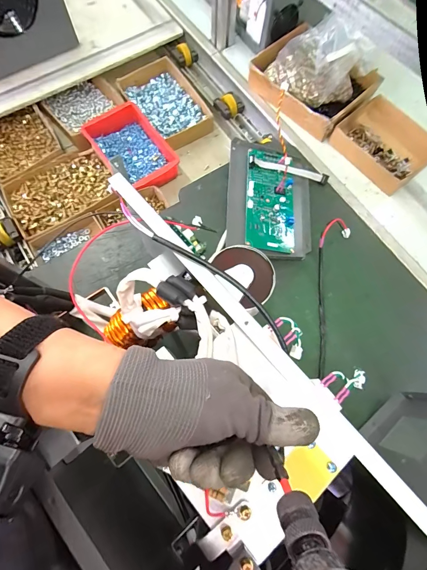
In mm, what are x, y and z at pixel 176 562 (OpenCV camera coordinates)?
(-41, 307, 339)

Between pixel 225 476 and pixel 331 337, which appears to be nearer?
pixel 225 476

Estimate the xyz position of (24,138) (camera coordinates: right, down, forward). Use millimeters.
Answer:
(-429, -331, 695)

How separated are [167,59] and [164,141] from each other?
0.729ft

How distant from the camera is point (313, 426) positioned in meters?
0.188

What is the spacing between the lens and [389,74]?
0.657m

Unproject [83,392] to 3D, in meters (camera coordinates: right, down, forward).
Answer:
(-0.076, 0.063, 0.180)

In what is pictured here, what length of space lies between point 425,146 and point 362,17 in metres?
0.321

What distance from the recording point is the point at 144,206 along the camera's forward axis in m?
0.317

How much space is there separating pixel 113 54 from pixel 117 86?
0.085 meters

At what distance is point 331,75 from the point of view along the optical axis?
594mm

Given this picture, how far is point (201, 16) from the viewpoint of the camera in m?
0.854

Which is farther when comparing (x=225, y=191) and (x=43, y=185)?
(x=43, y=185)

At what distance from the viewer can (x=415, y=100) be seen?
0.675 m

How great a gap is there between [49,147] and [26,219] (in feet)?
0.601

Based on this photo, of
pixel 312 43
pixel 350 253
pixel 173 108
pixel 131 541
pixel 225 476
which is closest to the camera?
pixel 225 476

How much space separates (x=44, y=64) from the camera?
690 millimetres

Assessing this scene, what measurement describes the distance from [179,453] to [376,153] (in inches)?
26.35

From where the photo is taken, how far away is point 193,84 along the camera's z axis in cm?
75.1

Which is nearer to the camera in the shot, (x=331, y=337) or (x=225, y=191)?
(x=331, y=337)

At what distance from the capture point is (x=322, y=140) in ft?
2.060

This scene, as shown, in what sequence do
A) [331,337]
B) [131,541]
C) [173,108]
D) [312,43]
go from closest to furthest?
[131,541], [331,337], [312,43], [173,108]

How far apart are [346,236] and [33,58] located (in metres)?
0.763
